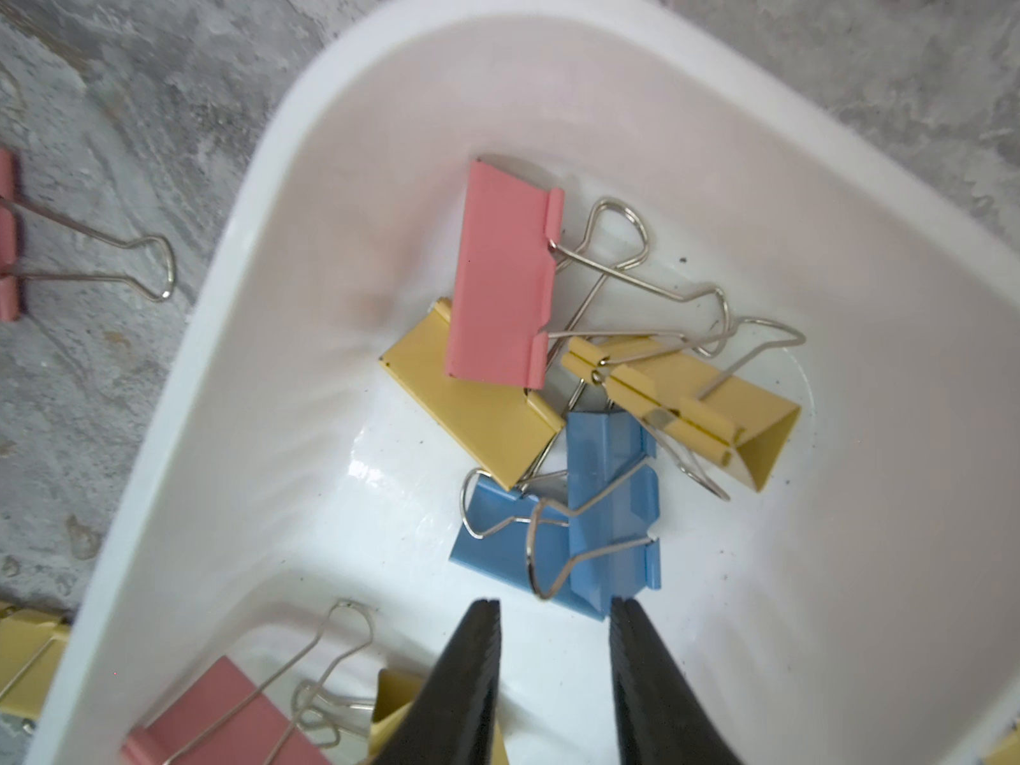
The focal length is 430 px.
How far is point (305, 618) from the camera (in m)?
0.151
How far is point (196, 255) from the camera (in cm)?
13.6
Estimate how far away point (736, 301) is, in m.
0.126
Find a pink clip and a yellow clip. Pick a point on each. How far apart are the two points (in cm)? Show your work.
Pink clip: pixel (513, 213), depth ≈ 10.5 cm
Yellow clip: pixel (500, 421), depth ≈ 11.9 cm
Gap across the image ≈ 4.9 cm
Depth gap = 11.9 - 10.5 = 1.4 cm
Straight-line distance = sqrt(gap across the image^2 + depth gap^2) = sqrt(4.9^2 + 1.4^2) = 5.1 cm
